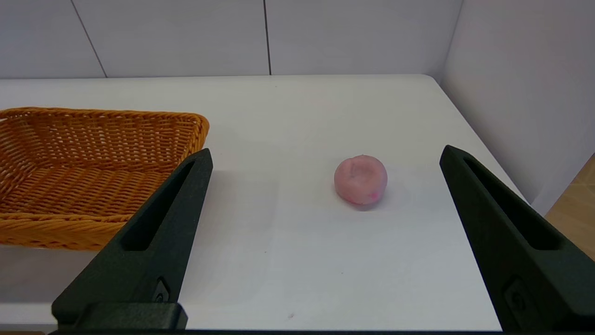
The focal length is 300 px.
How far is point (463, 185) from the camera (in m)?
0.11
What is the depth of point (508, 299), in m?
0.08
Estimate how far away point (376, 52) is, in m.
0.61
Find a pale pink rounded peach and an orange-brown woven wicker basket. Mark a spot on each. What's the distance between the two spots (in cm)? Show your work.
Pale pink rounded peach: pixel (360, 173), depth ≈ 33.8 cm
Orange-brown woven wicker basket: pixel (89, 159), depth ≈ 40.6 cm
Difference across the image ≈ 35.5 cm
Depth difference = 40.6 − 33.8 = 6.8 cm
Distance = √(difference across the image² + depth difference²) = √(35.5² + 6.8²) = 36.1 cm
